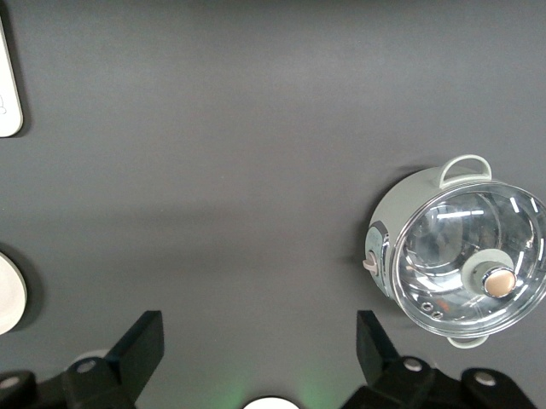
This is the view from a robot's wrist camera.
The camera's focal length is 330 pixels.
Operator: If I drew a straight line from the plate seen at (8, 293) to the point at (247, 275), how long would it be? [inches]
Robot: 17.6 in.
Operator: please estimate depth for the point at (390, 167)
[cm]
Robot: 56.1 cm.
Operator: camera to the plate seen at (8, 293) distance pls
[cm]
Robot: 60.8 cm.
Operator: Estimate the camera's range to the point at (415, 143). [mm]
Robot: 551 mm.
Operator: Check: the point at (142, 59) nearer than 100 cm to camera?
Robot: Yep.
